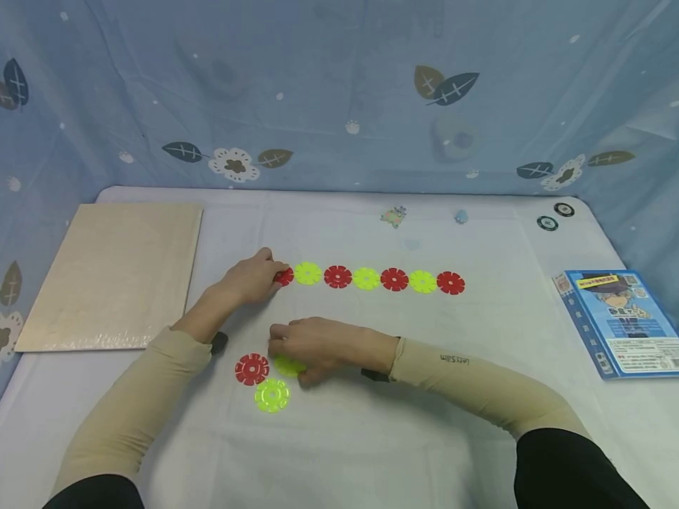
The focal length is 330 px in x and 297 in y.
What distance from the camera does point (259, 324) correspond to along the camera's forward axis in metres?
0.502

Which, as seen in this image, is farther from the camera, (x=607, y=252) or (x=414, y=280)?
(x=607, y=252)

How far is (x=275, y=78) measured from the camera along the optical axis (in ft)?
1.502

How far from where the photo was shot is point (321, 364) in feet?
1.373

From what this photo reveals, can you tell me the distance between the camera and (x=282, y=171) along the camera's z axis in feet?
2.016

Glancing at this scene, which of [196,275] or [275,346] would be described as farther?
[196,275]

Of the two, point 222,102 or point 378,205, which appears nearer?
point 222,102

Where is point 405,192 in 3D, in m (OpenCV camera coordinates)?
(0.133, -0.140, 0.681)

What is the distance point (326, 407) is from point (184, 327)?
226 mm

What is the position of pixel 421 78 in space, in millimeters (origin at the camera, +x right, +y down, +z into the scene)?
(108, -261, 449)

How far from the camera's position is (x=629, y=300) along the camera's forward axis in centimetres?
56.4

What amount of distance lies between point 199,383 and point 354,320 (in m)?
0.250

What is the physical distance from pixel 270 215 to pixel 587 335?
1.876 ft

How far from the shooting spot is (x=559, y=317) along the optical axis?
568 mm

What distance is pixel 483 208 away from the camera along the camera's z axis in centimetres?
69.3

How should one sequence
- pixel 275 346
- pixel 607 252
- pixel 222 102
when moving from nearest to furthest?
pixel 275 346 → pixel 222 102 → pixel 607 252

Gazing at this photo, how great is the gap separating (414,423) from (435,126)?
1.574 ft

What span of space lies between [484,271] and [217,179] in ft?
1.755

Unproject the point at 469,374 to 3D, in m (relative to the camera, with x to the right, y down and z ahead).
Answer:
(0.144, 0.148, 0.378)

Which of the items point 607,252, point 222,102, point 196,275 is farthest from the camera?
point 607,252

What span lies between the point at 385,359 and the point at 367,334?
3.7 cm

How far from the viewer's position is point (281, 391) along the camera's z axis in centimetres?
45.5

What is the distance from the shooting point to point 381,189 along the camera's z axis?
66.9 centimetres
